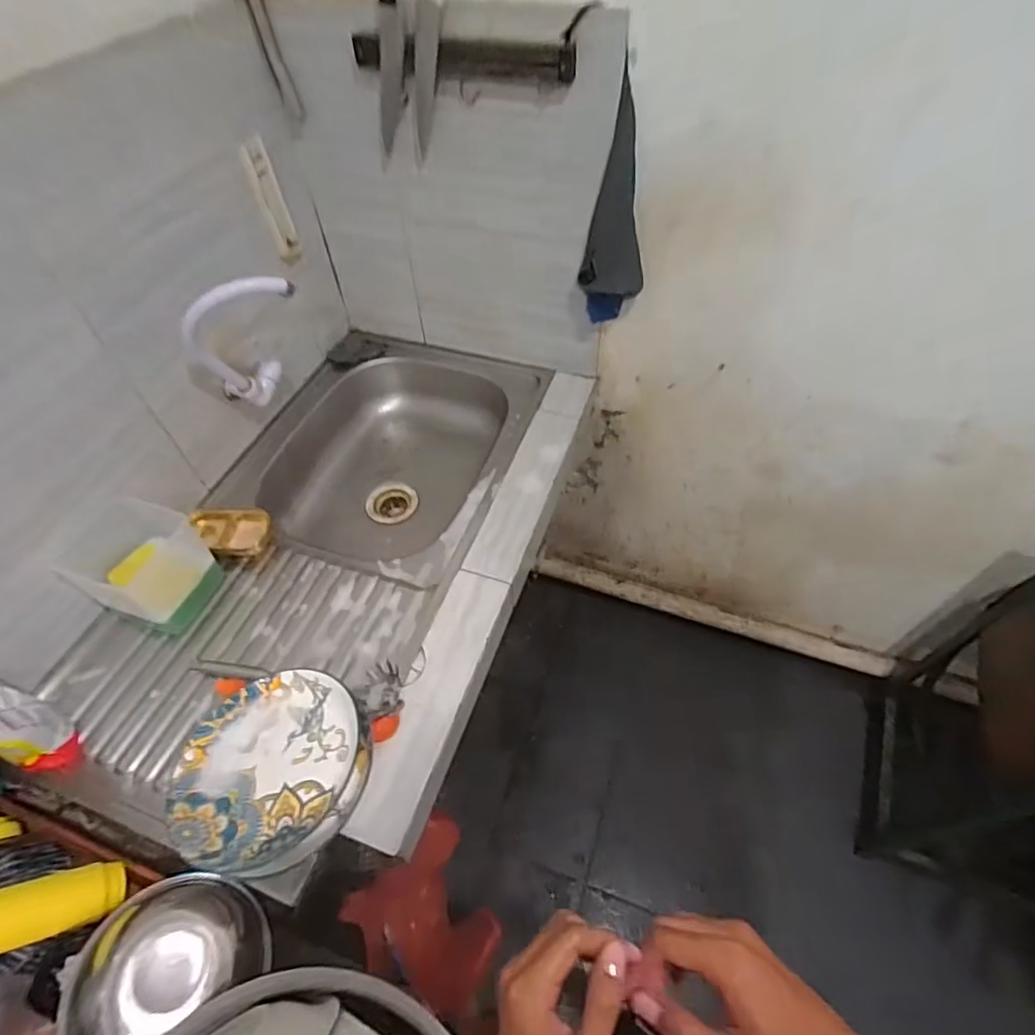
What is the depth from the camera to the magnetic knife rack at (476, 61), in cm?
80.2
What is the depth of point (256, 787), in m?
0.648
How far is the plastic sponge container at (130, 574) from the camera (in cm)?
84.0
